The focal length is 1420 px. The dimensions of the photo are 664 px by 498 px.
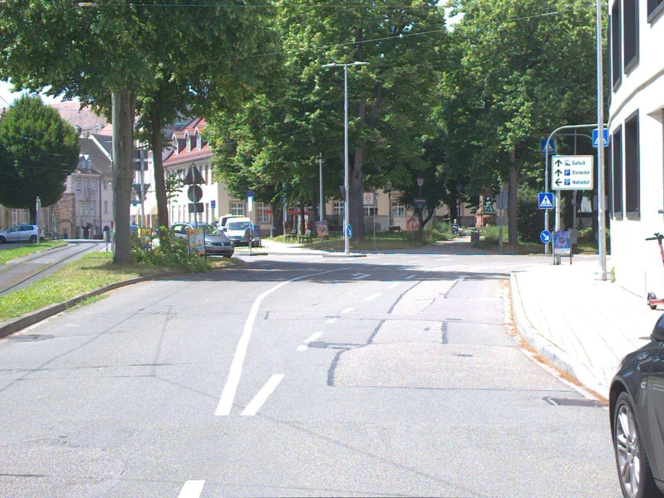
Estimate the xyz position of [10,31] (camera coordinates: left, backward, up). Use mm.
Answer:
(8693, -38594, 5847)

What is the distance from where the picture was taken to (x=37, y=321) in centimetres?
2230

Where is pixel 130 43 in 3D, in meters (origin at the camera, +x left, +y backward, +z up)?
(5.70, -40.18, 5.77)

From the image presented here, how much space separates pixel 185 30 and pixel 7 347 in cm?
2278

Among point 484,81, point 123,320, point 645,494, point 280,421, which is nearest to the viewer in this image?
point 645,494

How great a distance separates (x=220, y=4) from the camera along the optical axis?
41246 millimetres

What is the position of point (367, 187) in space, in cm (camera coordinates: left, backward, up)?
(-187, -7527, 322)

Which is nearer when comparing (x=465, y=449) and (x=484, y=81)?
(x=465, y=449)

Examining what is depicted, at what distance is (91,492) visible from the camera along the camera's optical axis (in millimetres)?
8229

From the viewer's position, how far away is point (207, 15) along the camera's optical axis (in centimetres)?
4271

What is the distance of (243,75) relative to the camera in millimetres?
42242

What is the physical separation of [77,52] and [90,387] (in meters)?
27.8

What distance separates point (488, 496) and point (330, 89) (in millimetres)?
64694

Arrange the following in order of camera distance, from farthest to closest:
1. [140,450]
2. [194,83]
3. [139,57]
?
[194,83], [139,57], [140,450]

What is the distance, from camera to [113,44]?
39771 mm

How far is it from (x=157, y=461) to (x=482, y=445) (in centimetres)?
232

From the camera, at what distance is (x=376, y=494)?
8134mm

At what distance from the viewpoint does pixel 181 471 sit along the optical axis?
8.99m

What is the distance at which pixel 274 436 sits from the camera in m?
10.4

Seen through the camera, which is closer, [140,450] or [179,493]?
[179,493]

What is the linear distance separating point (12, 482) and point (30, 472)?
442 mm

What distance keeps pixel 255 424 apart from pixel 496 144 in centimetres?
6515

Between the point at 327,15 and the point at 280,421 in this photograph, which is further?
the point at 327,15
